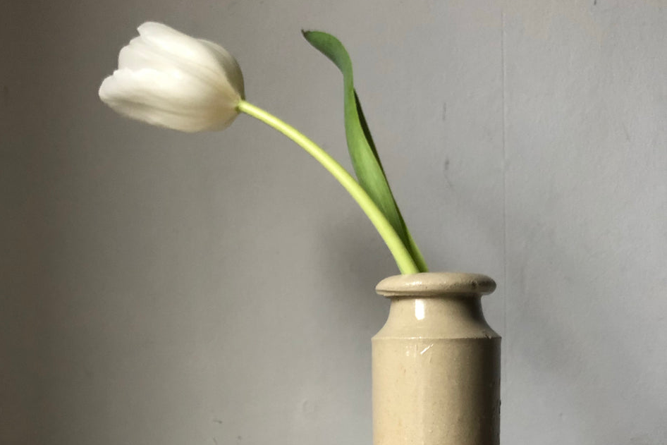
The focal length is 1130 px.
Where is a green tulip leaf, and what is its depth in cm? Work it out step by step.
Pixel: (364, 142)
Edge pixels: (320, 32), (420, 269)
Size in the image = sqrt((420 - 320)^2 + (269 - 32)^2) = 257 px
Real size ≈ 11.0 cm
Depth = focal length * real size / size in the image = 1130 * 11.0 / 257 = 48.4 cm
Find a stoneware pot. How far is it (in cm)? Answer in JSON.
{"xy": [437, 388], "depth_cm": 44.5}
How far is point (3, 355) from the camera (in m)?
0.614
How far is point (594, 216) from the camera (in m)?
0.612
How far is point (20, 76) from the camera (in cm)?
60.4
